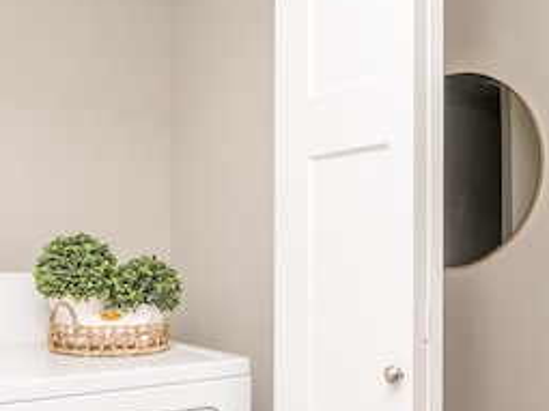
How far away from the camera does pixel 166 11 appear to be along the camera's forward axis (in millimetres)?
2509

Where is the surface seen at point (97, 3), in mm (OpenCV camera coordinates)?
(-612, -692, 2355)

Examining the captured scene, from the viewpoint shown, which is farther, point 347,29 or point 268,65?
point 268,65

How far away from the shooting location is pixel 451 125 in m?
2.90

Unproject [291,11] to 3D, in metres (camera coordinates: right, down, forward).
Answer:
(0.04, -0.43, 1.54)

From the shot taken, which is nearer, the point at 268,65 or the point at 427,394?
the point at 427,394

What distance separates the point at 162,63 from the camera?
8.15 feet

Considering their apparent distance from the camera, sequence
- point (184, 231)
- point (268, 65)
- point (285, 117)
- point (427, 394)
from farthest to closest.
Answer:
point (184, 231) → point (268, 65) → point (285, 117) → point (427, 394)

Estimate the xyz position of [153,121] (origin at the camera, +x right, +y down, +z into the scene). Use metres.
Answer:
(-0.44, -0.30, 2.46)

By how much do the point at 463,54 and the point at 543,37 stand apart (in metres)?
0.33

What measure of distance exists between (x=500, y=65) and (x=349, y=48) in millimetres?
1429

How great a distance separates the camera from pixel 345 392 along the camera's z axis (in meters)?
1.33

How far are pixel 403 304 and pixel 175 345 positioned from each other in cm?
77

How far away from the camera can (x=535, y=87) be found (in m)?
2.50

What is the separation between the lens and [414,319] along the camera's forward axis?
1183 mm

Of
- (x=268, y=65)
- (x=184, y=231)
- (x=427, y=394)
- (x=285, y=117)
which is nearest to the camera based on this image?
(x=427, y=394)

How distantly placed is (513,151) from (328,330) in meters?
1.59

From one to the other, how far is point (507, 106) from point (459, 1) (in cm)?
47

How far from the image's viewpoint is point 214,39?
227 centimetres

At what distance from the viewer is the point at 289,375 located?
58.1 inches

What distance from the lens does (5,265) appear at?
2.11 metres

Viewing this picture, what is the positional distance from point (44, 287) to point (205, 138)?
34.6 inches

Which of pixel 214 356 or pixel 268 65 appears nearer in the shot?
pixel 214 356
